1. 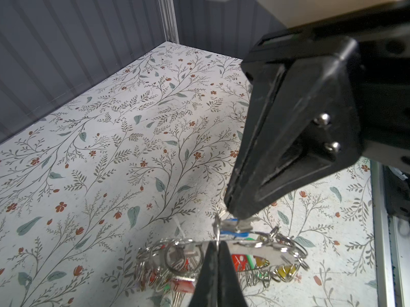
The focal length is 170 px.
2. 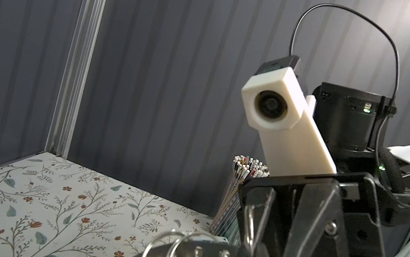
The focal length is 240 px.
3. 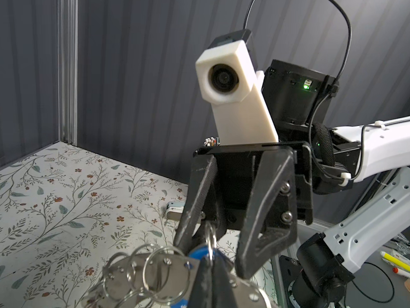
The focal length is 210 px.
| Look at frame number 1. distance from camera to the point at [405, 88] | 6.2 centimeters |
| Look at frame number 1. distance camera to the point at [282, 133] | 7.7 centimeters |
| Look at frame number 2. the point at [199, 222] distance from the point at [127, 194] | 18.8 centimeters |
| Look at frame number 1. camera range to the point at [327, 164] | 9.6 centimeters |
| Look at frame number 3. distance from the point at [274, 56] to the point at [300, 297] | 53.2 centimeters |
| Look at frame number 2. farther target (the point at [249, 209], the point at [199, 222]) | the point at [199, 222] |
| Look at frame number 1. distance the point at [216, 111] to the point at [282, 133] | 36.9 centimeters |
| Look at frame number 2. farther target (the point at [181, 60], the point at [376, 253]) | the point at [181, 60] |
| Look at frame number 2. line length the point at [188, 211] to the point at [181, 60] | 36.8 centimeters |
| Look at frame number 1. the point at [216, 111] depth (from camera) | 43.4 centimeters |
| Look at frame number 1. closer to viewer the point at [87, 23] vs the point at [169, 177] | the point at [169, 177] |
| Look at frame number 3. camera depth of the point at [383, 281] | 55.9 centimeters |
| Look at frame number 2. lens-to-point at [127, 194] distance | 64.5 centimeters |
